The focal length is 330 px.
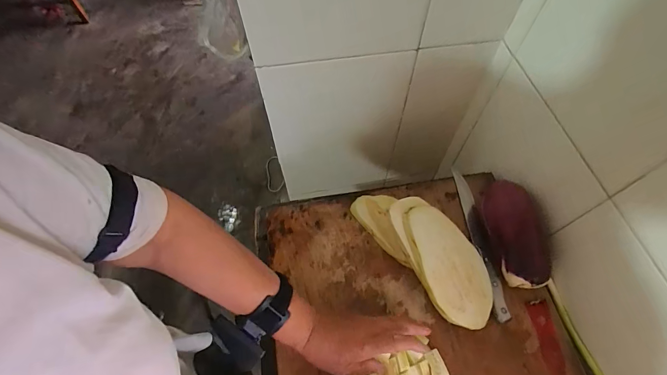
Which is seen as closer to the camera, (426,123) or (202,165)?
(426,123)

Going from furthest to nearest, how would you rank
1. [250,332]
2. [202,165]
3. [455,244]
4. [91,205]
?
1. [202,165]
2. [455,244]
3. [250,332]
4. [91,205]

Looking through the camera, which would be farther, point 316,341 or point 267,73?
point 267,73

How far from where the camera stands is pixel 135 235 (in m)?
0.30

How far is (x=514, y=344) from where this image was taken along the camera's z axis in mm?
441

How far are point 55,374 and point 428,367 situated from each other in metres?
0.37

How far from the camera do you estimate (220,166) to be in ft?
4.95

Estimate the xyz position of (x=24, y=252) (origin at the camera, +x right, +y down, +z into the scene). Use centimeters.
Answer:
(-17.5, 3.7, 19.9)

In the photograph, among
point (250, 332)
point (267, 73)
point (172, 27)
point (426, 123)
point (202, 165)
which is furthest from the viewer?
point (172, 27)

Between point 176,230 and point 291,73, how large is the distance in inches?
11.39

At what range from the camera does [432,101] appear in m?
0.66

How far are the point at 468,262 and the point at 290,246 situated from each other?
26.3cm

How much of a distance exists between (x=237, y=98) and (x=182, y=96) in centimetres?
36.2

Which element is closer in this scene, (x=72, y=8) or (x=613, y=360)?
(x=613, y=360)

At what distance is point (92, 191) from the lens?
0.26 meters

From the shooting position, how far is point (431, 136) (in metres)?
0.77

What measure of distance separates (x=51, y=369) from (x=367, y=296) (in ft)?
1.16

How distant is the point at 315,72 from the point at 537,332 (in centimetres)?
49.3

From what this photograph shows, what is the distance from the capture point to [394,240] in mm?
486

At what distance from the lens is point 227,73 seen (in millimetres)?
1801

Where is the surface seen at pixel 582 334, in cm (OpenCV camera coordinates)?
(34.8, 20.5, 45.1)

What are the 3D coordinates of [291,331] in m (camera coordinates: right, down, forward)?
(-0.048, 0.169, 0.396)

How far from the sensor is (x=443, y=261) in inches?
17.40
